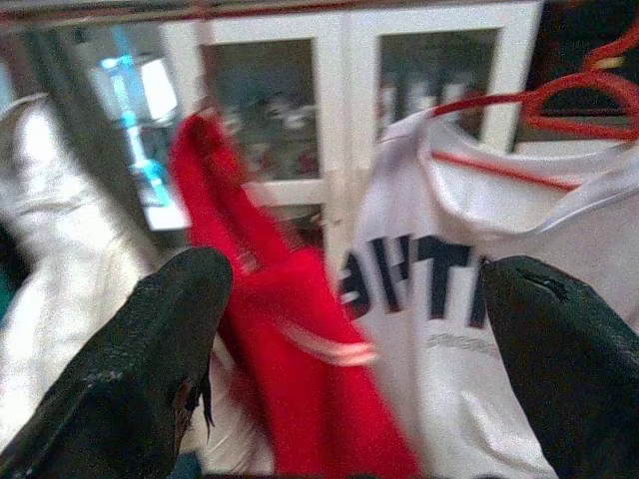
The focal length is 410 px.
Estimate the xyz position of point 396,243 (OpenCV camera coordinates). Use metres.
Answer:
(0.078, 0.002, 0.443)

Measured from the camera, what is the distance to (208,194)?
30.7cm

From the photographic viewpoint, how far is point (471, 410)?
474 millimetres

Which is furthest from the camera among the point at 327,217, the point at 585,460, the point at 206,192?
the point at 327,217

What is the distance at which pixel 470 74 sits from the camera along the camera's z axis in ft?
2.968

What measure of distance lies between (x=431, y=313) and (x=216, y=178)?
278mm

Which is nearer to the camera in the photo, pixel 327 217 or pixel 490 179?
pixel 490 179

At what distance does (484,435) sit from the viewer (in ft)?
1.537

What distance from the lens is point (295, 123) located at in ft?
3.160

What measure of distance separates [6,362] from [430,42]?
2.841ft

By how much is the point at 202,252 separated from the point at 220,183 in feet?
0.799

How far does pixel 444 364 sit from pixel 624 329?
0.438 m

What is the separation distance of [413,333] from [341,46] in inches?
23.30

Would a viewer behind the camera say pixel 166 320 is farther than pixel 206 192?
No

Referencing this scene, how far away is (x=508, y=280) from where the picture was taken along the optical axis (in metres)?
0.090

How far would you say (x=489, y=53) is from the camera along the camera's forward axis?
2.702 feet

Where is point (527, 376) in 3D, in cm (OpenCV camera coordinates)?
(4.1, 2.7, 8.2)

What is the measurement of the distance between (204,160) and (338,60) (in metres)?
0.591

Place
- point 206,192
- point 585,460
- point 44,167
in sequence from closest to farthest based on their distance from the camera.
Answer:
point 585,460 < point 44,167 < point 206,192

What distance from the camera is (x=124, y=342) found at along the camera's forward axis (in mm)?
63

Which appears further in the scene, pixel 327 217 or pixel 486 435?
pixel 327 217

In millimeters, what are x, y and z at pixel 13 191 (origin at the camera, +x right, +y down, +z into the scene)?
(-181, -30, 236)

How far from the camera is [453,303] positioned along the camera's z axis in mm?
437
